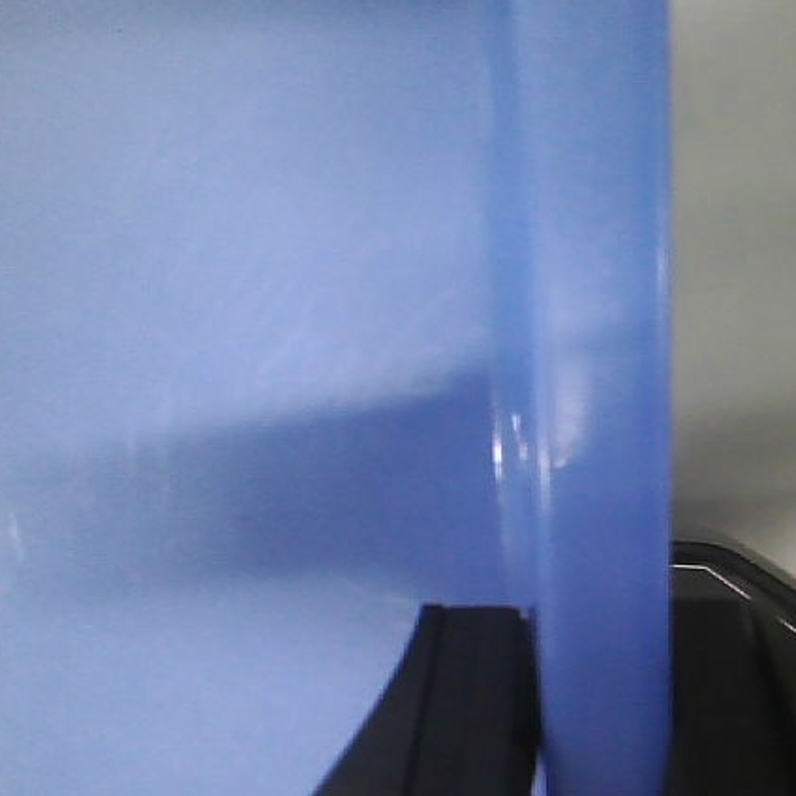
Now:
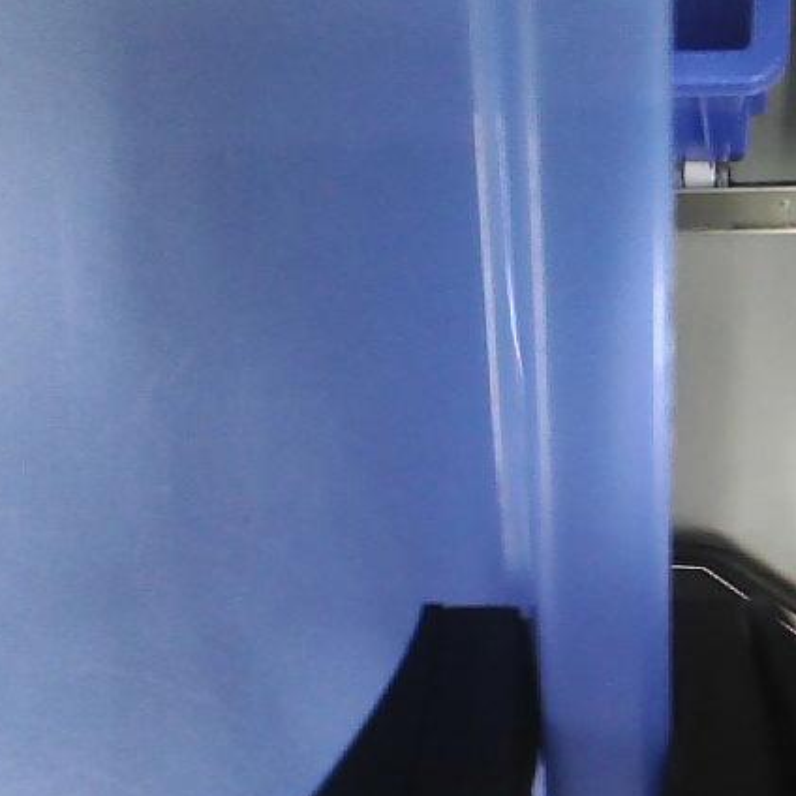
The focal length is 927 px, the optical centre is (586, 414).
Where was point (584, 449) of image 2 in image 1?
[583, 460]
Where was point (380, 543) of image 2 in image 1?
[377, 550]
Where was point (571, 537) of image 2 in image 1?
[569, 551]
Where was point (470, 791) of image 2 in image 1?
on the gripper
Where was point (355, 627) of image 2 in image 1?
[352, 636]
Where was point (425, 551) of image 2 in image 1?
[423, 558]
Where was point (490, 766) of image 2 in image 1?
on the gripper
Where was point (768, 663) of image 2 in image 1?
on the gripper
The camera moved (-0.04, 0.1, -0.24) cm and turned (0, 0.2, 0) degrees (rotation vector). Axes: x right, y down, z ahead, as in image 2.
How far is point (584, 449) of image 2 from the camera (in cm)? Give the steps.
Match in image 1: (583, 460)
Lens distortion: small
Without the rotation = (583, 460) rotated by (0, -0.2, 0) degrees = (580, 460)
Shift in y = 460 − 449 = 11 px
Pixels from centre = 460 − 414 = 46 px
Depth = (focal length × move down − pixels from centre × move ahead) ÷ shift = (927 × 0.1 − 46 × (-0.24)) ÷ 11 = (92.7 − (-11.04)) ÷ 11 = 103.74 ÷ 11 = 9.4 cm
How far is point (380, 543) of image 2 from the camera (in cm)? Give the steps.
Match in image 1: (377, 550)
Lens distortion: small
Without the rotation = (377, 550) rotated by (0, -0.2, 0) degrees = (374, 550)
Shift in y = 550 − 543 = 7 px, too small to triangulate
Depth by eye ≈ 16.8 cm
